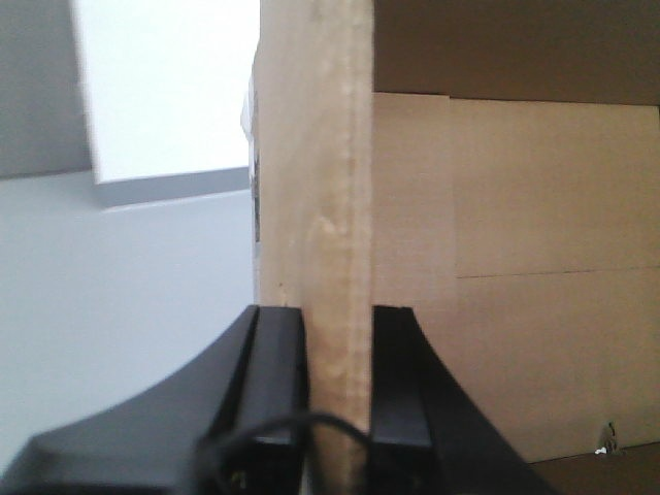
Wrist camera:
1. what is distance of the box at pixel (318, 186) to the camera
Approximately 8.7 cm
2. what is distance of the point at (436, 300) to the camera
Approximately 35.1 cm
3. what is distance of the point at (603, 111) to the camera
Approximately 40.3 cm
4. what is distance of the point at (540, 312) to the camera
Approximately 36.6 cm
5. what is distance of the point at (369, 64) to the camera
Approximately 7.9 cm
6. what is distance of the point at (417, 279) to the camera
Approximately 35.2 cm
